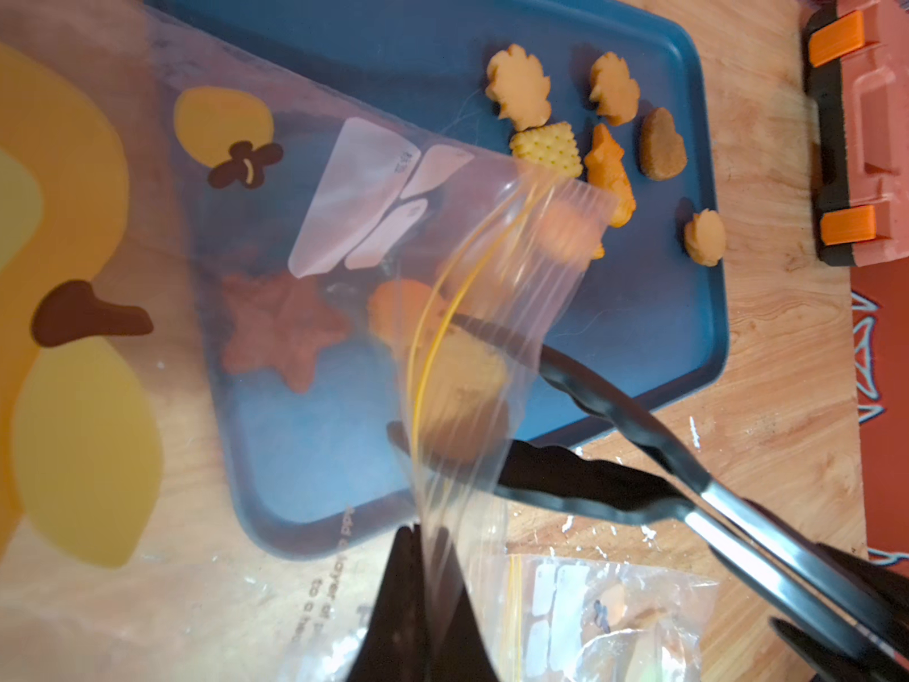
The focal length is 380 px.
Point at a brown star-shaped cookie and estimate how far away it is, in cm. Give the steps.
Pixel: (287, 325)
Endpoints: (233, 332), (350, 332)
Size in pixels = 350 - 233 = 117 px
Physical size ≈ 4.9 cm
Distance from the camera = focal length · physical size / size in pixels = 380 · 4.9 / 117 = 15.9 cm
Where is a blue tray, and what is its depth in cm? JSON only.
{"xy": [400, 53], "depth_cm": 19.5}
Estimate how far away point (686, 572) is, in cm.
31.0
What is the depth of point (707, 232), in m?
0.30
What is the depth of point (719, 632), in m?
0.33
